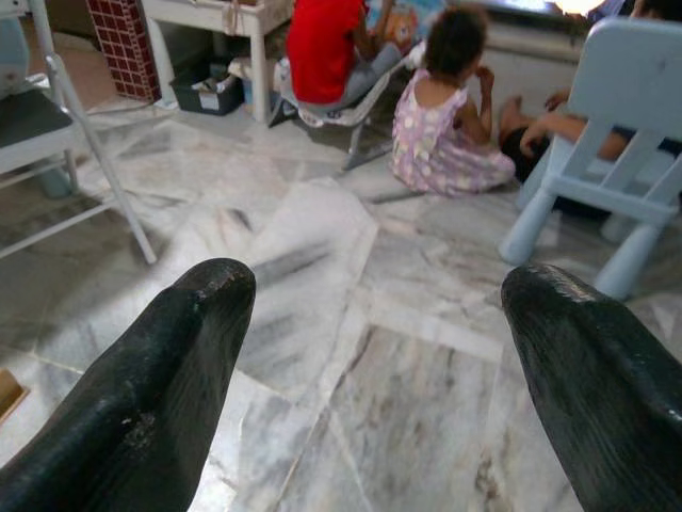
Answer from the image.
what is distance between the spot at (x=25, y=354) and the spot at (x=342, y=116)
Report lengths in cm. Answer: Approx. 106.5 centimetres
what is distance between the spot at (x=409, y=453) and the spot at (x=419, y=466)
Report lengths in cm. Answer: Approx. 2.8 centimetres
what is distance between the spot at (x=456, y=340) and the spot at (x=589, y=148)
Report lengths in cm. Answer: Approx. 51.4 centimetres
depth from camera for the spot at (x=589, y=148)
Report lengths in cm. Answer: Approx. 93.1 centimetres
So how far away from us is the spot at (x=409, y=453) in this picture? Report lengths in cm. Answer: Approx. 82.6 centimetres
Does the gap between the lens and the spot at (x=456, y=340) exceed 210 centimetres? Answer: No
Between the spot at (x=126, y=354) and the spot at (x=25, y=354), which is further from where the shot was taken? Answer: The spot at (x=25, y=354)
